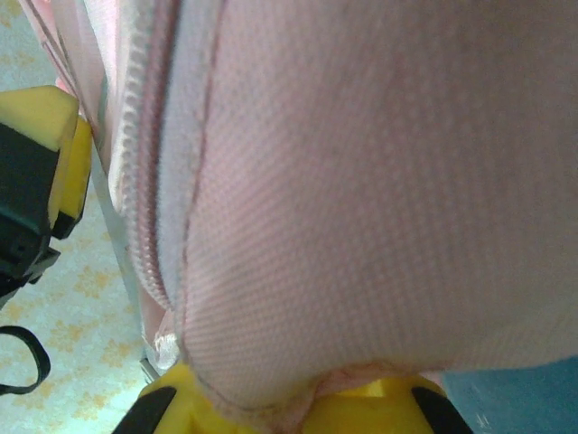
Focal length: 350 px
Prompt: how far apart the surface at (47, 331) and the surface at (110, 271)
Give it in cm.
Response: 12.6 cm

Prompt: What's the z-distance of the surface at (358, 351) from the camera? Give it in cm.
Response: 5.7 cm

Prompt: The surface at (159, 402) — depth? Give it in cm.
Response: 5.9 cm

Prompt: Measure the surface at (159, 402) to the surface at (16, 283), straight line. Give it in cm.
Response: 15.1 cm

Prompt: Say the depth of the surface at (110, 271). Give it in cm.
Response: 60.9 cm

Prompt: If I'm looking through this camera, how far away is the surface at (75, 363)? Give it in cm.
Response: 59.1 cm

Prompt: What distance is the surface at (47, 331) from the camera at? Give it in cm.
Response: 55.8 cm

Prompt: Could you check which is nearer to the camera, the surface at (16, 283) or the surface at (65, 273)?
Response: The surface at (16, 283)

